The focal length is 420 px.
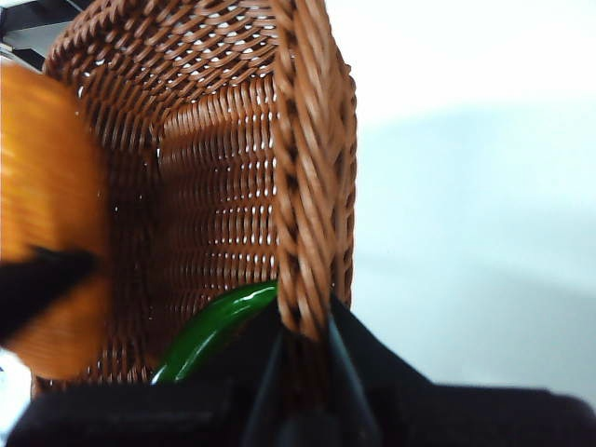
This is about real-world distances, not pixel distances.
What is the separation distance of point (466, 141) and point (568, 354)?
167 millimetres

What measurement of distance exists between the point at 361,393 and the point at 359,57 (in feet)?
1.32

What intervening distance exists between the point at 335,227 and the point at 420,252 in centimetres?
21.1

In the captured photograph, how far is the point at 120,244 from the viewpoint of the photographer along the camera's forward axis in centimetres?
25.1

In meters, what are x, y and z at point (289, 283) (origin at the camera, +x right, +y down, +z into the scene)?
(-0.004, 0.016, 0.108)

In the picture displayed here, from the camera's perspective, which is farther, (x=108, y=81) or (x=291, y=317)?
(x=108, y=81)

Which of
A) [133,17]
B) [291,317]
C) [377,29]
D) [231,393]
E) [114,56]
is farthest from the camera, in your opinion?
[377,29]

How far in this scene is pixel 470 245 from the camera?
30.2 cm

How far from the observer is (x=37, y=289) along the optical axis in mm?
182

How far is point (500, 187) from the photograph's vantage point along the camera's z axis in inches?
12.08

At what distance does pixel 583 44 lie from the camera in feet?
1.04

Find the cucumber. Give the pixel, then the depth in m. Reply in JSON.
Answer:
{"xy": [209, 330], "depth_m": 0.173}

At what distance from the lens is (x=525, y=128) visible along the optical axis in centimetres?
31.4

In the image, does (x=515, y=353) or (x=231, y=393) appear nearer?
(x=231, y=393)

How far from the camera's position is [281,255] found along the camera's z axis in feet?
0.36

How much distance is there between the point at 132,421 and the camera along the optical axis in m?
0.05

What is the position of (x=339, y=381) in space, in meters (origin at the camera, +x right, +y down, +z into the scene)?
(0.008, 0.038, 0.100)
